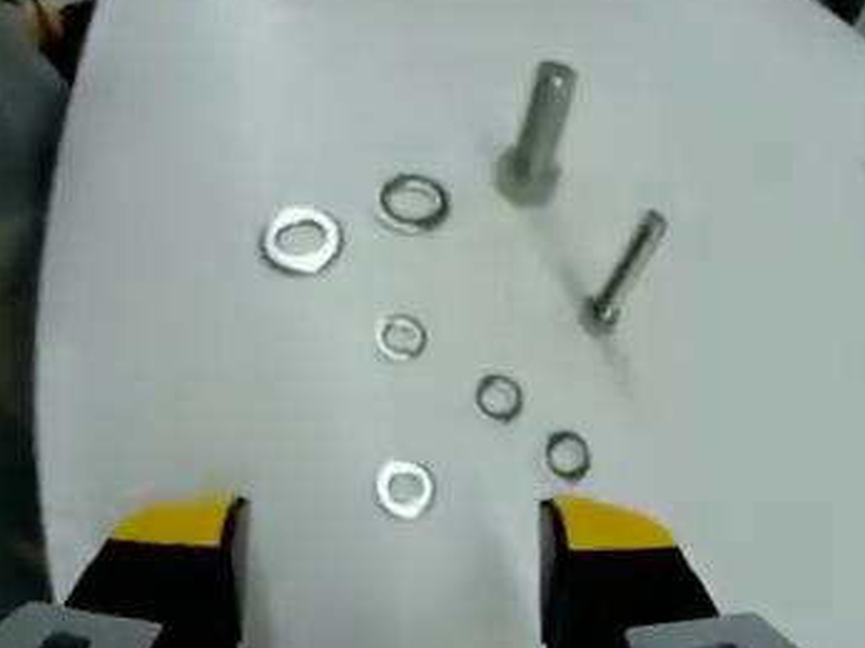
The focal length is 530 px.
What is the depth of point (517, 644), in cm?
12.7
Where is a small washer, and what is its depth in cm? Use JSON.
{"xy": [407, 185], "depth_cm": 24.8}
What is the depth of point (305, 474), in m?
0.163
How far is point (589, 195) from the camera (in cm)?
24.7
